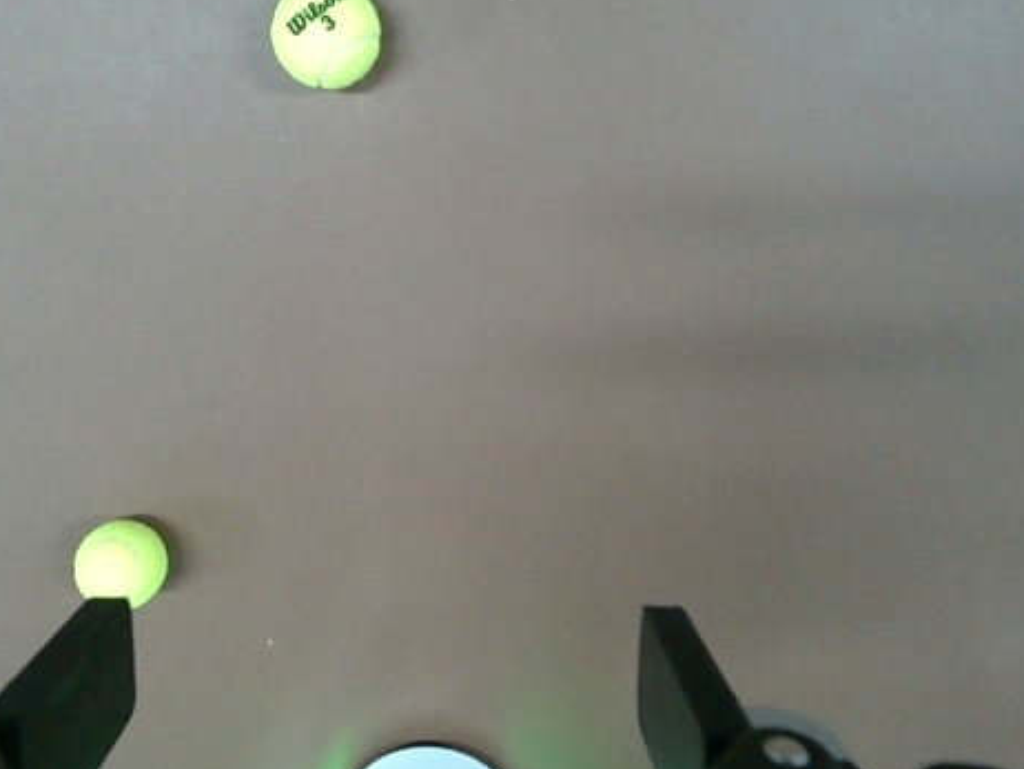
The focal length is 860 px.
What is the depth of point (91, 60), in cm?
58.9
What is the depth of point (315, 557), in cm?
68.4
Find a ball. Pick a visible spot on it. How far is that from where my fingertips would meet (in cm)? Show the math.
Where the fingertips would meet: at (387, 653), depth ≈ 16.4 cm
Ball: at (324, 21), depth ≈ 52.0 cm
Forward = object depth - fingertip depth = 52.0 - 16.4 = 35.6 cm
Right of the fingertips ≈ -6.0 cm
Down from the fingertips ≈ -24.9 cm
Total distance = sqrt(forward^2 + right^2 + down^2) = sqrt(35.6^2 + (-6.0)^2 + (-24.9)^2) = 43.9 cm
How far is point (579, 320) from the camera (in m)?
0.628
